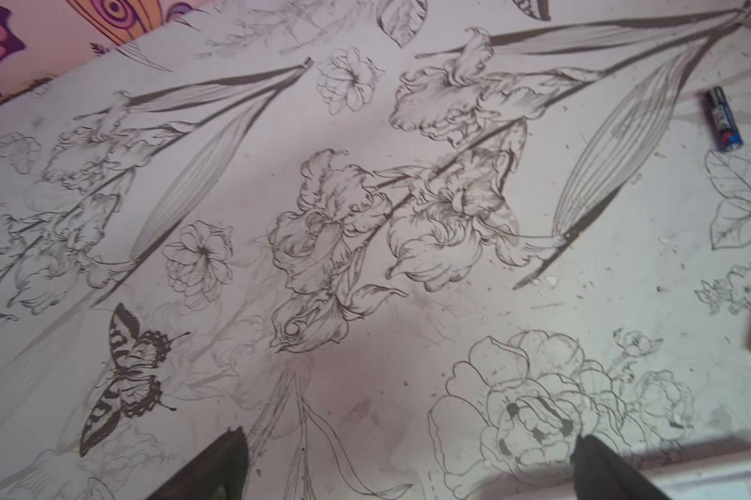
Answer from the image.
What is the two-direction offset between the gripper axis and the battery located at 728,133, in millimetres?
Move 206 mm right and 62 mm up.

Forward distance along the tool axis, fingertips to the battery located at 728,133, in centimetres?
15.8 cm in the pointing direction.

